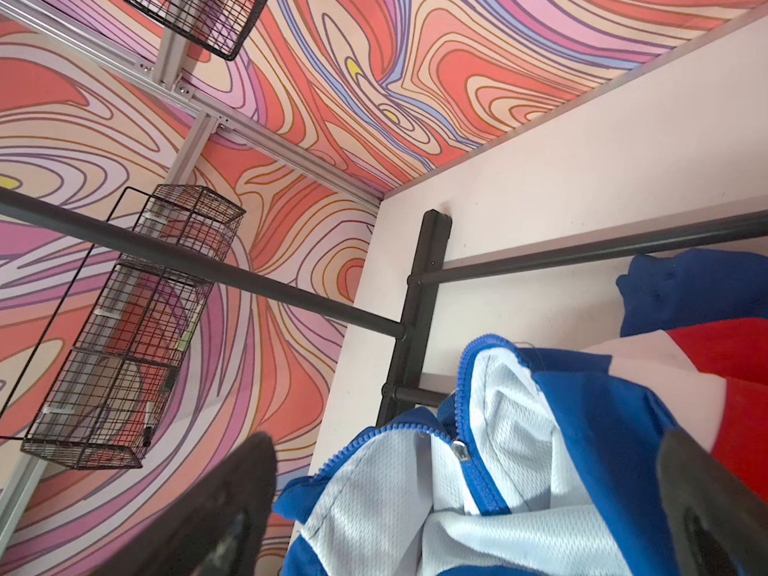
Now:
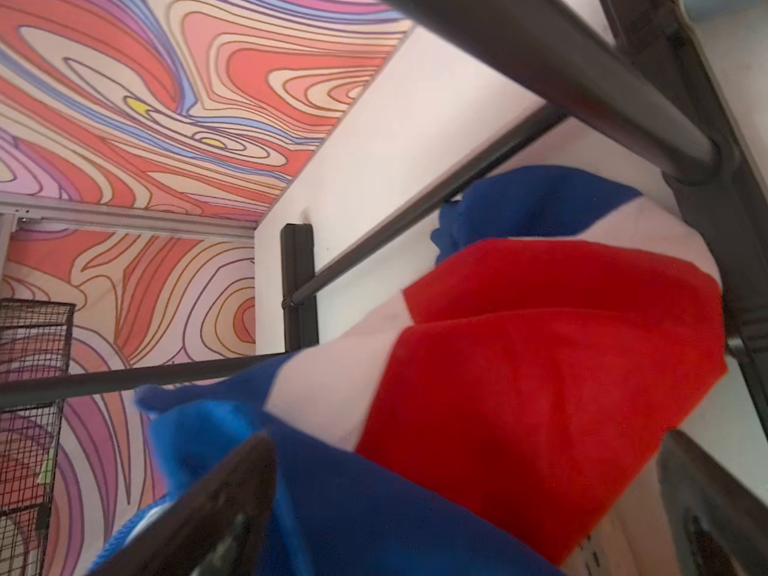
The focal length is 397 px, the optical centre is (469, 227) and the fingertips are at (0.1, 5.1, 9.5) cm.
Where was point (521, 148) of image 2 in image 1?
[753, 236]
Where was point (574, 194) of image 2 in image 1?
out of view
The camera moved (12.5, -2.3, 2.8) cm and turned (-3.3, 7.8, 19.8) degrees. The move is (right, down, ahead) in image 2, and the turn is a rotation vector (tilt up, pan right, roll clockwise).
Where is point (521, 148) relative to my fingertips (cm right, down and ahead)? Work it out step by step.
In image 1: (753, 236)
Lens distortion: small
With the camera's turn undone = (753, 236) rotated by (3.3, -7.8, -19.8) degrees = (664, 133)
Shift in x = 664 - 521 = 143 px
Pixels from centre = 664 - 469 = 195 px
Depth = (focal length * move right - pixels from centre * move ahead) / shift = (397 * 12.5 - 195 * 2.8) / 143 = (4962.5 - 546) / 143 = 4416.5 / 143 = 30.9 cm
Right of the camera ~ 4.1 cm
Down from the camera ~ -5.7 cm
Offset = (right, down, depth) - fingertips = (4.1, -5.7, 30.9) - (0.1, 5.1, 9.5) = (4.0, -10.8, 21.4) cm
Would the fingertips close on that exact spot? no
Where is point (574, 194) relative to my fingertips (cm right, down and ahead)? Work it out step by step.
In image 1: out of view, so can't triangulate
Depth by eye ~ 27.7 cm
Right of the camera ~ 7.4 cm
Down from the camera ~ -2.1 cm
Offset = (right, down, depth) - fingertips = (7.4, -2.1, 27.7) - (0.1, 5.1, 9.5) = (7.3, -7.2, 18.2) cm
Would the fingertips close on that exact spot? no
